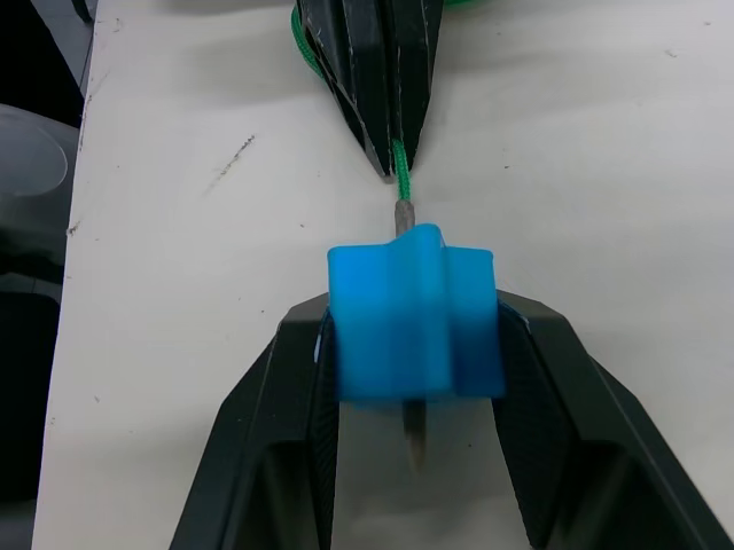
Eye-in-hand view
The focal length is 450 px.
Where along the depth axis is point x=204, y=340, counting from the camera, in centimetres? The depth is 10.2 centimetres.
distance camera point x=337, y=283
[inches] It's about 3.2 inches away.
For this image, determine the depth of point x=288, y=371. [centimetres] 6.6 centimetres or so.
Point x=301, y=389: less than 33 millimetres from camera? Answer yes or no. no
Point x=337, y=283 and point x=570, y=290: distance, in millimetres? It comes to 58 millimetres.
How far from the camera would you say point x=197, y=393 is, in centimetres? The camera is 9.8 centimetres from point x=197, y=393.
